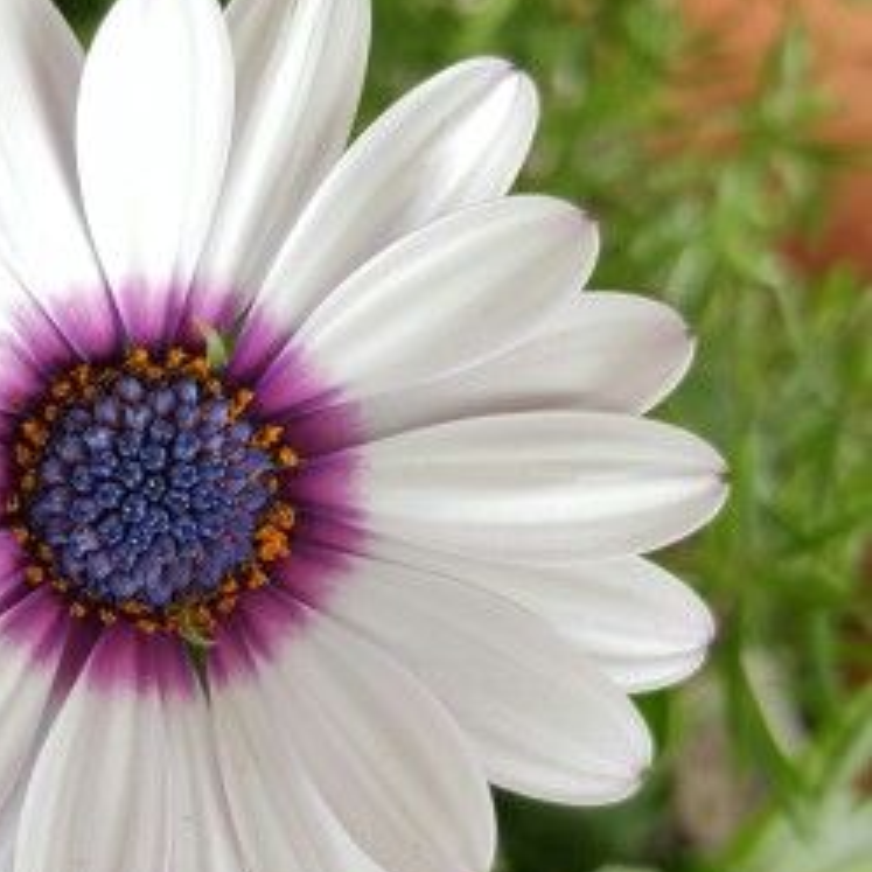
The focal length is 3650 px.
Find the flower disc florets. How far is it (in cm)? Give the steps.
Pixel: (152, 492)
Opposite edges: (43, 397), (260, 586)
Span in the image = √((260 - 43)² + (586 - 397)²) = 288 px
Actual span ≈ 1.8 cm
Depth = focal length × actual span / span in the image = 3650 × 1.8 / 288 = 22.8 cm
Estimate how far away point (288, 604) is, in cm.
22.5
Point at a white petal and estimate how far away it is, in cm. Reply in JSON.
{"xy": [12, 124], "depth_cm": 20.8}
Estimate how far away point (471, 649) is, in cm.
21.5
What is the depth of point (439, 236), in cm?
20.5
